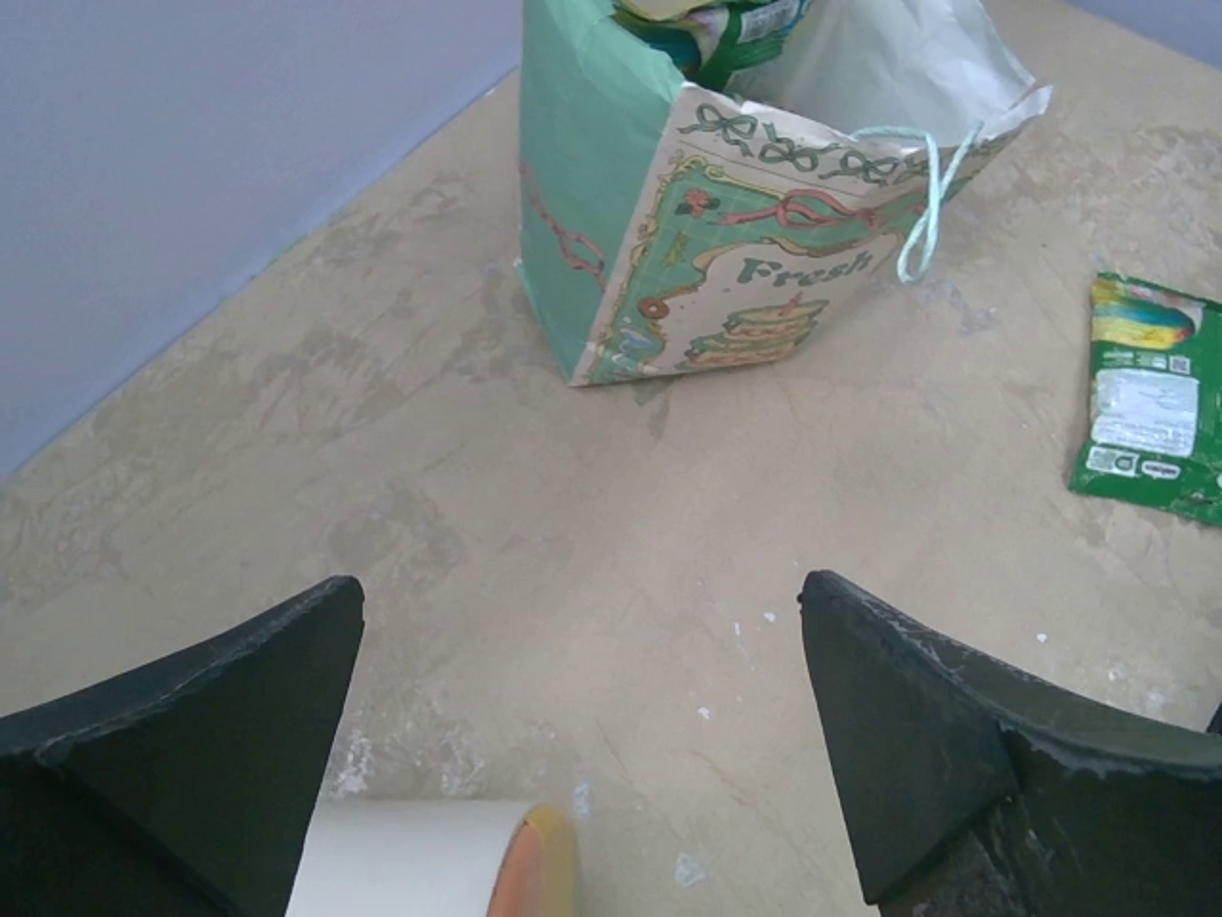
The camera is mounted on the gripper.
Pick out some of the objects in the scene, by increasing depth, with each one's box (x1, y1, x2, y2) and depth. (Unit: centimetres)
- white cylindrical object: [286, 800, 544, 917], 23.4 cm
- green paper gift bag: [519, 0, 1050, 386], 37.3 cm
- green snack packet: [615, 0, 810, 92], 39.9 cm
- green snack packet: [1069, 273, 1222, 525], 47.3 cm

